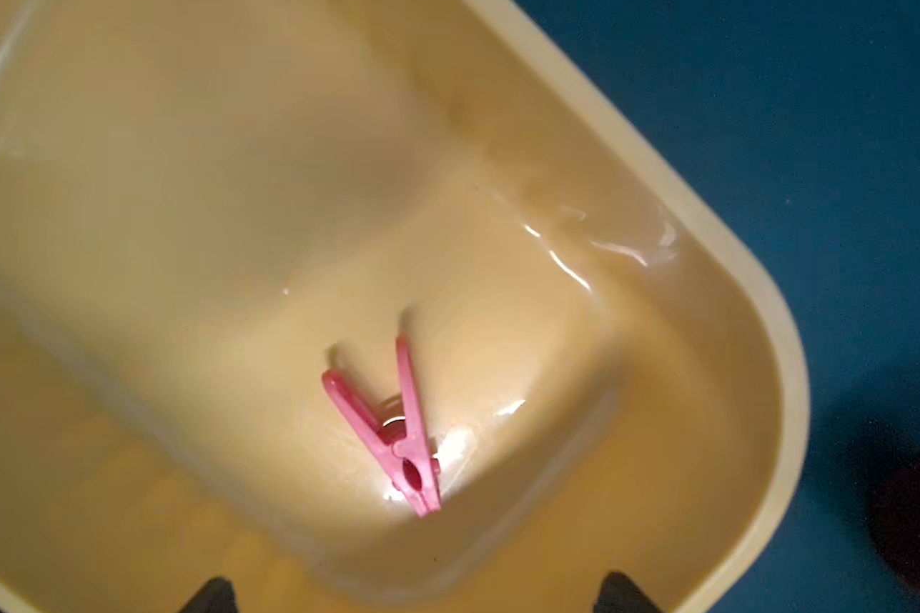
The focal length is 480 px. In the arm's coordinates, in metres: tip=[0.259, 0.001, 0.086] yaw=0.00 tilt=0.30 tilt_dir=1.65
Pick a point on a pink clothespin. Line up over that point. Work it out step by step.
Pink clothespin: at (399, 436)
Where the gripper would land: (412, 457)
Error right in the picture ≈ -0.004 m
Error up in the picture ≈ 0.007 m
Picture right, in the arm's axes = (cos(yaw), sin(yaw)) = (cos(0.00), sin(0.00)) = (1.000, 0.000)
Picture up, in the arm's axes = (-sin(yaw), cos(yaw)) = (0.000, 1.000)
Move = error right × picture right + error up × picture up = -0.004 × (1.000, 0.000) + 0.007 × (0.000, 1.000) = (-0.004, 0.007) m
New position = tip + move = (0.259, 0.001) + (-0.004, 0.007) = (0.255, 0.008) m
Length of the move = √((-0.004)² + 0.007²) = 0.008 m
Lined up to begin with (within 0.02 m)? 0.008 < 0.02, so yes
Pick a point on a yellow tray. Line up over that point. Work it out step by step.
Yellow tray: at (164, 191)
Where the gripper would land: (412, 457)
Error right in the picture ≈ -0.082 m
Error up in the picture ≈ 0.084 m
Picture right, in the arm's axes = (cos(yaw), sin(yaw)) = (cos(0.00), sin(0.00)) = (1.000, 0.000)
Picture up, in the arm's axes = (-sin(yaw), cos(yaw)) = (0.000, 1.000)
Move = error right × picture right + error up × picture up = -0.082 × (1.000, 0.000) + 0.084 × (0.000, 1.000) = (-0.082, 0.084) m
New position = tip + move = (0.259, 0.001) + (-0.082, 0.084) = (0.177, 0.085) m
Length of the move = √((-0.082)² + 0.084²) = 0.117 m
Lined up to begin with (within 0.02 m)? 0.117 ≥ 0.02, so no
